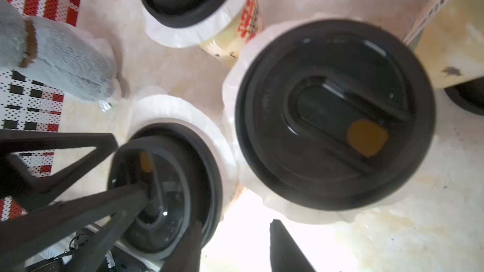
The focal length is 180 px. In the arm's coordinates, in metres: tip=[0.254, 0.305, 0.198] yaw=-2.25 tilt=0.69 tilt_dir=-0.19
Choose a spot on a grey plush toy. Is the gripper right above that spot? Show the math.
Grey plush toy: pixel (38, 46)
Spot straight below the gripper: (280, 187)
Offset right in the image ≈ -0.370 m
Offset up in the image ≈ 0.212 m
Image right, in the arm's axes = (cos(yaw), sin(yaw)) = (cos(-2.25), sin(-2.25)) = (-0.628, -0.778)
Image up, in the arm's axes = (-sin(yaw), cos(yaw)) = (0.778, -0.628)
Move = offset right × image right + offset up × image up = -0.370 × (-0.628, -0.778) + 0.212 × (0.778, -0.628) = (0.397, 0.155) m
Target = tip + move = (0.254, 0.305) + (0.397, 0.155) = (0.651, 0.460) m
Distance to move = √(0.397² + 0.155²) = 0.426 m
Lined up (within 0.02 m)? 0.426 ≥ 0.02, so no
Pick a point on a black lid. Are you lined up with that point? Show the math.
Black lid: pixel (335, 107)
Spot straight below the gripper: (280, 187)
Offset right in the image ≈ 0.050 m
Offset up in the image ≈ 0.060 m
Image right, in the arm's axes = (cos(yaw), sin(yaw)) = (cos(-2.25), sin(-2.25)) = (-0.628, -0.778)
Image up, in the arm's axes = (-sin(yaw), cos(yaw)) = (0.778, -0.628)
Move = offset right × image right + offset up × image up = 0.050 × (-0.628, -0.778) + 0.060 × (0.778, -0.628) = (0.015, -0.077) m
Target = tip + move = (0.254, 0.305) + (0.015, -0.077) = (0.269, 0.228) m
Distance to move = √(0.015² + (-0.077)²) = 0.078 m
Lined up (within 0.02 m)? 0.078 ≥ 0.02, so no
